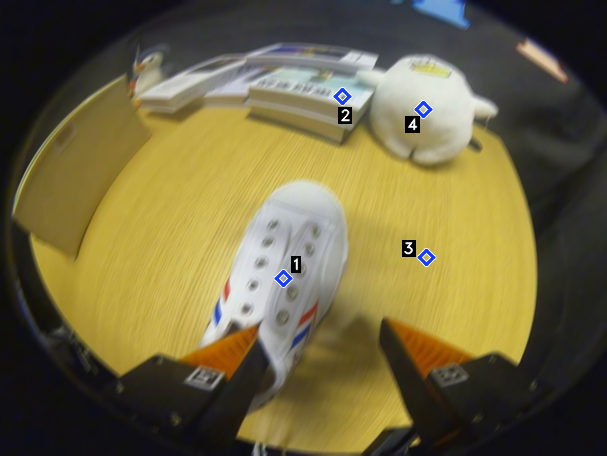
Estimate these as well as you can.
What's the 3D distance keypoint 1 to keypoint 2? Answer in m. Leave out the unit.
0.242

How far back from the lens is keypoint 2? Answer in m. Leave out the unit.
0.217

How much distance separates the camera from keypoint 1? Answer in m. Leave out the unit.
0.130

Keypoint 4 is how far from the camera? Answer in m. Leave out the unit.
0.184

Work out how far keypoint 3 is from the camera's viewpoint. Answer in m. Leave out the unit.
0.211

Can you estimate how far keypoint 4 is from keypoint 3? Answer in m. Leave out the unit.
0.197

